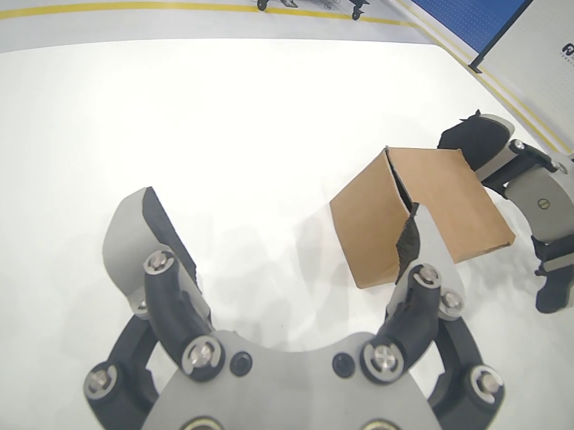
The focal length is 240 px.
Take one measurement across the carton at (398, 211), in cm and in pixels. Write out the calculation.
Real size ≈ 11.3 cm
Edges: (336, 232), (481, 185)
Apparent size = sqrt((481 - 336)^2 + (232 - 185)^2) = 152 px
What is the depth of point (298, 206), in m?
0.209
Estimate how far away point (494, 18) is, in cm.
218.7
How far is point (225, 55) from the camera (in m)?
0.284
